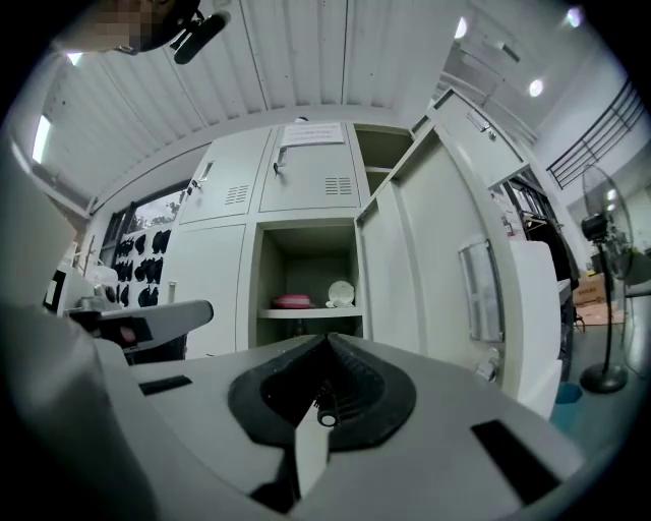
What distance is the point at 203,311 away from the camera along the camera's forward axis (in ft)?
0.414

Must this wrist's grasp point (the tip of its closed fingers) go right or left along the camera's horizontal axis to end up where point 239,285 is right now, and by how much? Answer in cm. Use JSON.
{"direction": "left", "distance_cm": 18.9}

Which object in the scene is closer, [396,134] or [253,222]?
[253,222]

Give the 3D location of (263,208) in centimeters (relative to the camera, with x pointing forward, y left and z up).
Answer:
(37.1, 16.3, 13.5)

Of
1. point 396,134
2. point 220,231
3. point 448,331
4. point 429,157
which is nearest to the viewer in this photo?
point 448,331

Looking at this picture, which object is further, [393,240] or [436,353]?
[393,240]

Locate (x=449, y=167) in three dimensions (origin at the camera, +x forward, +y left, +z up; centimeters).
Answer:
(13.4, -14.2, 10.8)

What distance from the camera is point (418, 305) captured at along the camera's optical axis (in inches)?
6.85

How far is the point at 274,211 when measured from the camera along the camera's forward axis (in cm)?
36.8

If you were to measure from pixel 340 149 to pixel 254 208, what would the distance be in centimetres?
32.9

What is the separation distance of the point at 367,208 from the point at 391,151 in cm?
53.0

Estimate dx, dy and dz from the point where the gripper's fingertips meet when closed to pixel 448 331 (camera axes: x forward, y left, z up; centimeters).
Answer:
(3.0, -14.3, -2.7)

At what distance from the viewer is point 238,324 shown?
29.1 centimetres

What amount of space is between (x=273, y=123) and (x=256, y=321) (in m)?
1.664

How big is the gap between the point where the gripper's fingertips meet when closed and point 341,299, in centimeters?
39.9

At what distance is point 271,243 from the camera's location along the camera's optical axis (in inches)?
18.38

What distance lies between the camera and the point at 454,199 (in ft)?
0.441

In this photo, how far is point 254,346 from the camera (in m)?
0.296

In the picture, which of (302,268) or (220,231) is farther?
(302,268)

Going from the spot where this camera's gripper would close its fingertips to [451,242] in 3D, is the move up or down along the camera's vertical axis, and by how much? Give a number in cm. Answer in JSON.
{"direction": "up", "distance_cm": 7.2}

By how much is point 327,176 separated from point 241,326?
432 millimetres

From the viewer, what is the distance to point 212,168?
0.431 metres

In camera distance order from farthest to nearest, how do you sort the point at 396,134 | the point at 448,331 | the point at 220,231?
1. the point at 396,134
2. the point at 220,231
3. the point at 448,331

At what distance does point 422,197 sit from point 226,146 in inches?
28.12

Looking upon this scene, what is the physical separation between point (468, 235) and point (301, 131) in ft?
2.011

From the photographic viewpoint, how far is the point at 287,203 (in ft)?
1.226

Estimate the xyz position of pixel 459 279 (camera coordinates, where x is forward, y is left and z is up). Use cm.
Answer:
(13.0, -13.9, -2.0)
